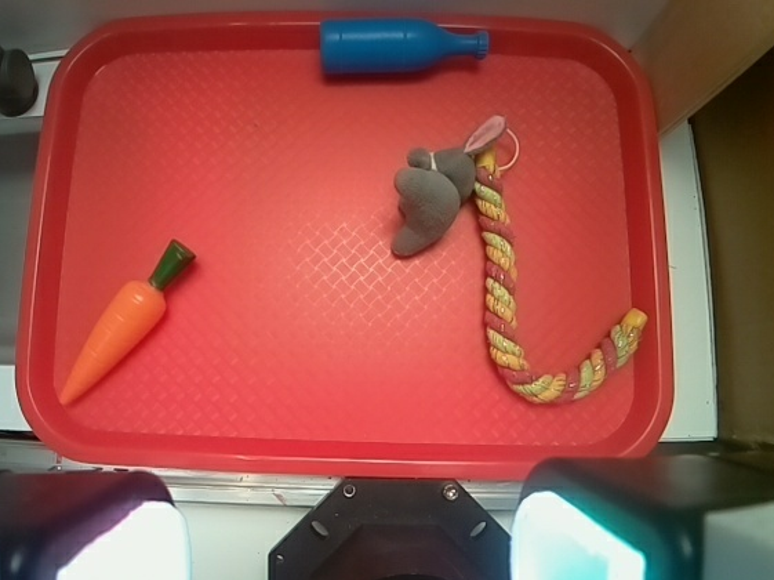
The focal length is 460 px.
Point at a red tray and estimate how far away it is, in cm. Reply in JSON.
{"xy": [326, 430], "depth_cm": 32.8}
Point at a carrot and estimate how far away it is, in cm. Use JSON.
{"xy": [120, 332], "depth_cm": 31.7}
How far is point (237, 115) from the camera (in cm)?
34.8
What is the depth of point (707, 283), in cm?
34.0
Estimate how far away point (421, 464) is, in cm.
30.6
